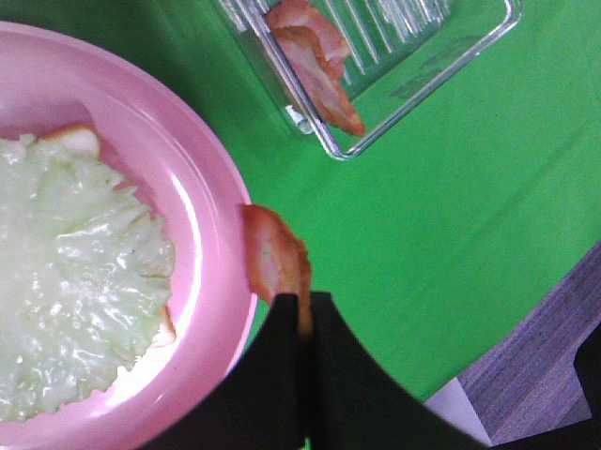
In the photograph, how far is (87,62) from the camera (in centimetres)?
18.1

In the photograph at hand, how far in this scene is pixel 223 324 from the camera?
0.237 m

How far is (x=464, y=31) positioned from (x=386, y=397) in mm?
248

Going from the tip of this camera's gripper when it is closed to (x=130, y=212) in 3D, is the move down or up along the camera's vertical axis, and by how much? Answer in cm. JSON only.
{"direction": "up", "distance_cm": 2.8}

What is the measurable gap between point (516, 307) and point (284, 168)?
0.769ft

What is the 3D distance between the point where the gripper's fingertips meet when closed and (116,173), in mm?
117

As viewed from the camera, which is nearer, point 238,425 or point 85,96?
point 238,425

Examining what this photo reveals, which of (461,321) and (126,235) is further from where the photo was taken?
(461,321)

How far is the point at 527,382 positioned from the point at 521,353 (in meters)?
0.113

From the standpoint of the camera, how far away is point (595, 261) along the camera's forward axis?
1.477 metres

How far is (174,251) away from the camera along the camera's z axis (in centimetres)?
21.4

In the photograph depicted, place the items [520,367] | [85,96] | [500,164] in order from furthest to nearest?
[520,367] > [500,164] > [85,96]

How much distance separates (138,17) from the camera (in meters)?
0.213

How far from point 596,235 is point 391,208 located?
22.2 cm

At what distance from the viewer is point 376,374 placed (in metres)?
0.080

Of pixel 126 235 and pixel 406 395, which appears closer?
pixel 406 395

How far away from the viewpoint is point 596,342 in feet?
1.367

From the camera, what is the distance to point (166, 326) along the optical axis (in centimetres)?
22.1

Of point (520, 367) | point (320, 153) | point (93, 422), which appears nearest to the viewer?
point (93, 422)

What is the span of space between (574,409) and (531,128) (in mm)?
1626

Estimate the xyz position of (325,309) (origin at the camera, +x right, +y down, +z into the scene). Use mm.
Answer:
(6, 24, 105)

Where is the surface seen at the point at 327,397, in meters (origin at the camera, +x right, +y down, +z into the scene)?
(0.004, 0.030, 0.073)

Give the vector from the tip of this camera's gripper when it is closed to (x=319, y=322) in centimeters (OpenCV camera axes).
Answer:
(0.5, -0.7, -2.2)

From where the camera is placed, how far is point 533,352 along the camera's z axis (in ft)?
4.678

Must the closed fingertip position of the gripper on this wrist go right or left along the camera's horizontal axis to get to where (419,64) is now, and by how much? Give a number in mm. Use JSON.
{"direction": "right", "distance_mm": 68}

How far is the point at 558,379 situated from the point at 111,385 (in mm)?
1644

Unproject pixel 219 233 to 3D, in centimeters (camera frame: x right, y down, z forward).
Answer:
(-4.0, 1.5, 23.2)
